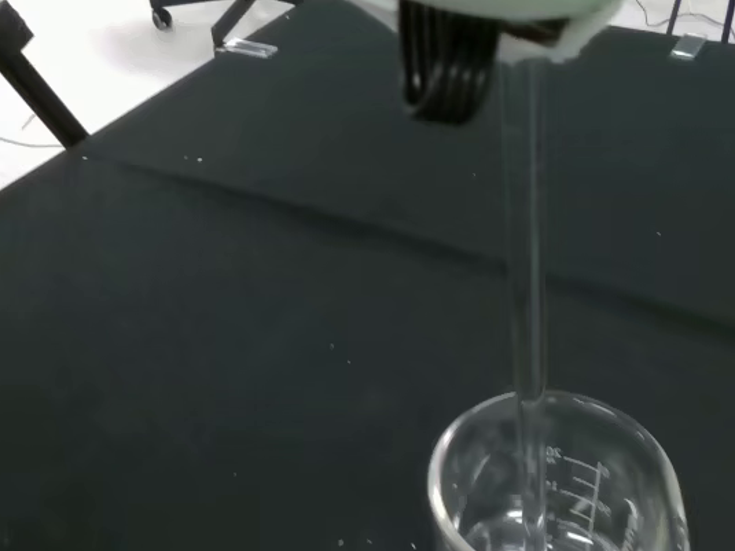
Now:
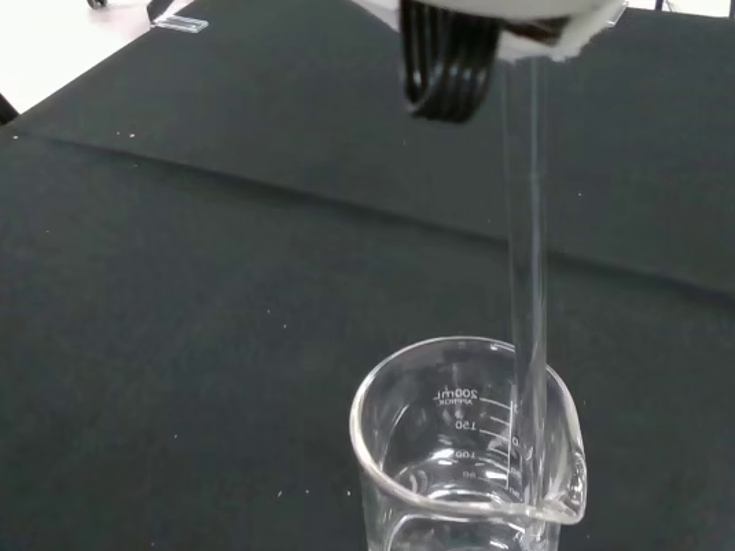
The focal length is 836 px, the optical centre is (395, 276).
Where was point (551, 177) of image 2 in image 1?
[627, 215]
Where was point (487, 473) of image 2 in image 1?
[566, 535]
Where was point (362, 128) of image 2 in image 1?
[430, 158]
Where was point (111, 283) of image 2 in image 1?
[175, 310]
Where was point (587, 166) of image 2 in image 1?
[665, 205]
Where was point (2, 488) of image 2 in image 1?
[59, 520]
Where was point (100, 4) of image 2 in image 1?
[166, 25]
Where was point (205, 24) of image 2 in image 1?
[274, 49]
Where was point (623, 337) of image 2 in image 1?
[707, 389]
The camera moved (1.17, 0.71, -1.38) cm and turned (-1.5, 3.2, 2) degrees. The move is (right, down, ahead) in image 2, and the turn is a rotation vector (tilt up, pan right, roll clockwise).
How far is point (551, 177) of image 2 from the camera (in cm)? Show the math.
Same point in image 1: (627, 215)
Lens distortion: small
With the camera's turn undone = (627, 215) rotated by (1.5, -3.2, -2) degrees = (575, 187)
Disparity in x = 575 - 551 = 24 px
Pixels from centre = 575 - 395 = 180 px
Depth = (focal length * move right - pixels from centre * move ahead) / disparity = (836 * 1.17 - 180 * (-1.38)) / 24 = (978.12 - (-248.4)) / 24 = 1226.52 / 24 = 51.1 cm
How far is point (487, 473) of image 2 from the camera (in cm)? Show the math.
Same point in image 1: (566, 535)
Lens distortion: small
With the camera's turn undone = (566, 535) rotated by (1.5, -3.2, -2) degrees = (525, 504)
Disparity in x = 525 - 487 = 38 px
Pixels from centre = 525 - 395 = 130 px
Depth = (focal length * move right - pixels from centre * move ahead) / disparity = (836 * 1.17 - 130 * (-1.38)) / 38 = (978.12 - (-179.4)) / 38 = 1157.52 / 38 = 30.5 cm
